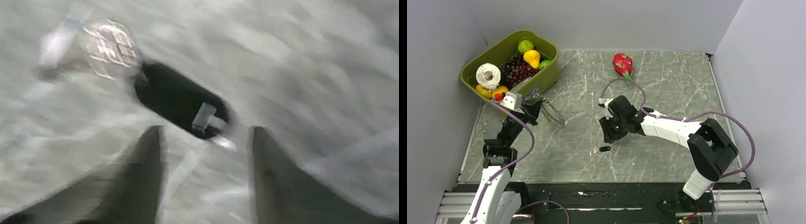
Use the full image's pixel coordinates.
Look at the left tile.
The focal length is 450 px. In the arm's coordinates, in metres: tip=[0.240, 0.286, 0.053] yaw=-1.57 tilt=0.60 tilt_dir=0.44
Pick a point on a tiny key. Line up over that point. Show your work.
Tiny key: pixel (178, 100)
Spot straight below the gripper: (238, 91)
Offset right in the picture ≈ -0.027 m
Offset up in the picture ≈ -0.006 m
Picture right, in the arm's axes = (cos(yaw), sin(yaw)) = (cos(-1.57), sin(-1.57)) = (0.001, -1.000)
Picture up, in the arm's axes = (-sin(yaw), cos(yaw)) = (1.000, 0.001)
Move = offset right × picture right + offset up × picture up = -0.027 × (0.001, -1.000) + (-0.006) × (1.000, 0.001) = (-0.006, 0.027) m
Goal = tip + move = (0.240, 0.286) + (-0.006, 0.027) = (0.234, 0.313) m
Length of the move = √((-0.006)² + 0.027²) = 0.028 m
Lined up already (within 0.02 m)? 0.028 ≥ 0.02, so no
